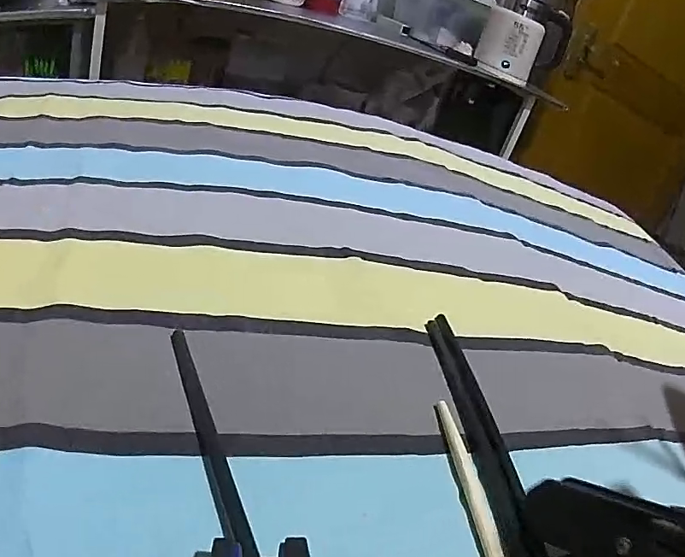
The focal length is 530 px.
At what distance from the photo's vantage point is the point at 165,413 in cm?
14.2

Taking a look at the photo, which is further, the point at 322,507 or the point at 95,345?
the point at 95,345

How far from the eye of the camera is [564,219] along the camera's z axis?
438mm

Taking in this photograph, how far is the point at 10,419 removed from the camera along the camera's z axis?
12.1 centimetres

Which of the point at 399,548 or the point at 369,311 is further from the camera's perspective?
the point at 369,311

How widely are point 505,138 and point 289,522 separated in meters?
1.38

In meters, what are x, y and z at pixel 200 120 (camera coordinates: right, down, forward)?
(-0.093, -0.114, 0.347)

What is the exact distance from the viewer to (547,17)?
44.44 inches

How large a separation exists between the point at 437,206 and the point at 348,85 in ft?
4.01

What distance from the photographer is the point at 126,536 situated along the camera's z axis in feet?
0.35

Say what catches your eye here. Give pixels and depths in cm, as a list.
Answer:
- striped cloth [12,489]: 10.5 cm
- single black chopstick [208,437]: 14.0 cm

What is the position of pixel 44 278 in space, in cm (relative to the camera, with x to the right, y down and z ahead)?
(-10.8, -0.5, 17.2)

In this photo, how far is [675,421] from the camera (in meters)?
0.24

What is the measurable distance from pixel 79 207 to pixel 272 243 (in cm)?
8.9

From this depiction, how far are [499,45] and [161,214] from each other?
3.864ft

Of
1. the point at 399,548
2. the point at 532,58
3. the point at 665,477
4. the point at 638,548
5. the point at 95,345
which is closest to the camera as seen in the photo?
the point at 638,548

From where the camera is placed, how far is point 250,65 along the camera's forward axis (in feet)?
4.36

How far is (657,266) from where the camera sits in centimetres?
46.8
